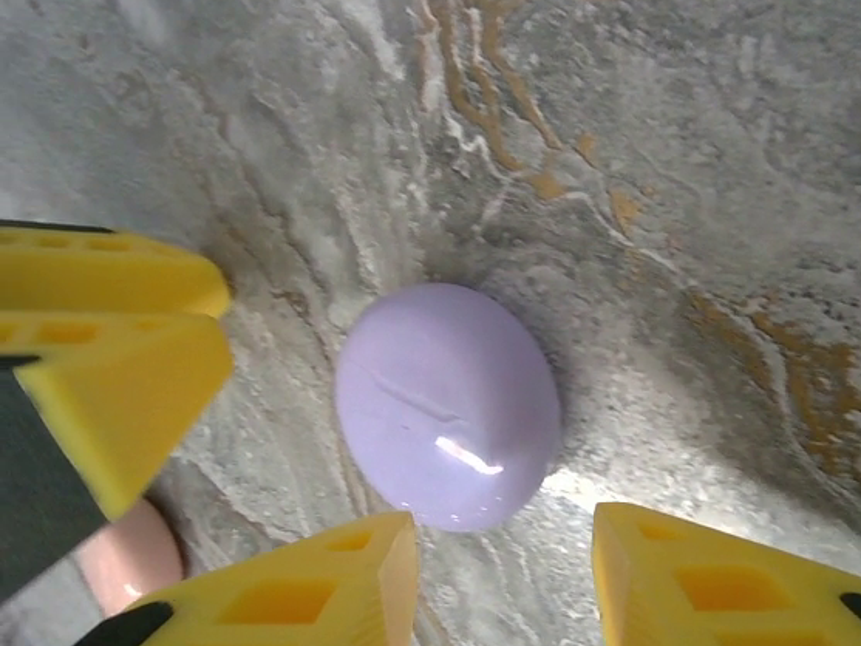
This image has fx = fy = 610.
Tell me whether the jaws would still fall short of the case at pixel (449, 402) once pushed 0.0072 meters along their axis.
Yep.
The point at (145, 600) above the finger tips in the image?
Nope.
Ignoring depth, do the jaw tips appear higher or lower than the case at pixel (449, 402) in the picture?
Lower.
